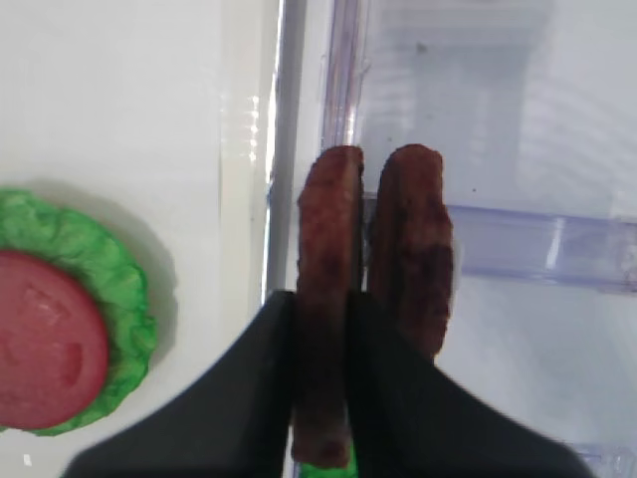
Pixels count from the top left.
- How far off is the stacked tomato slice at [45, 355] from whoever took this picture? I need it in inches.
- 8.4 in
- I need to know if the tray at [238, 198] is closer than 20 in to the camera. Return a boolean.
- True
- Looking at this photo, what's the depth of the spot at [462, 160]? I need it in inches.
- 8.8 in
- Is the spot at [290, 83] nearer than 7 in to the camera or not? Return a boolean.
- False
- depth from camera for the spot at [77, 83]
I need it in inches.
- 8.4 in
